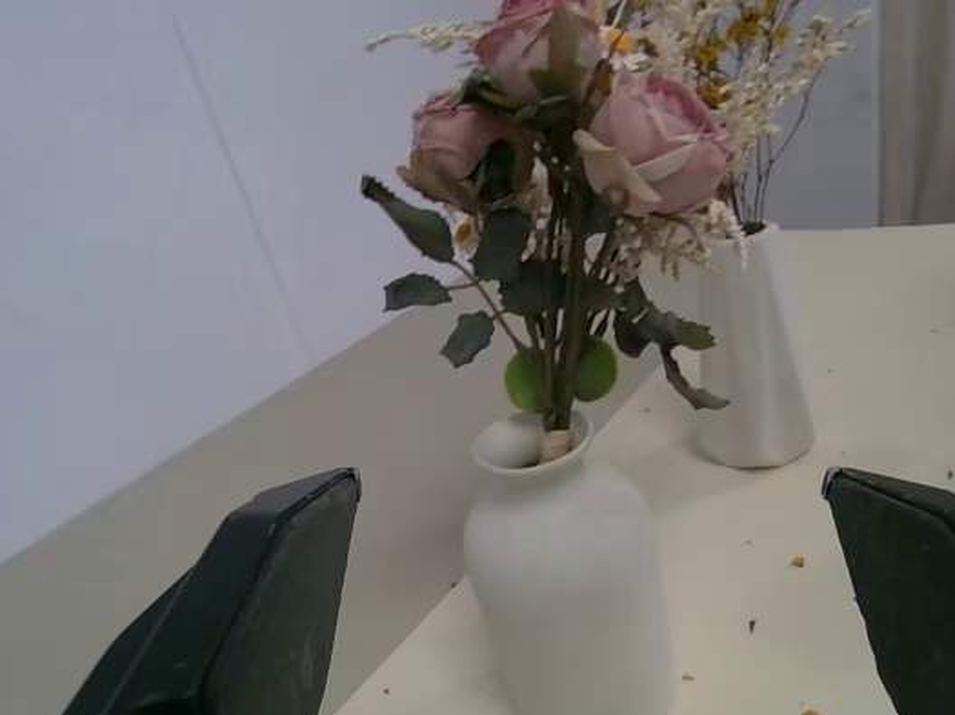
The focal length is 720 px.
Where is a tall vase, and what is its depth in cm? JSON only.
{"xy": [561, 541], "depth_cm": 26.3}
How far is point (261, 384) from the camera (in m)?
0.756
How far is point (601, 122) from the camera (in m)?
0.214
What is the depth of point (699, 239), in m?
0.244
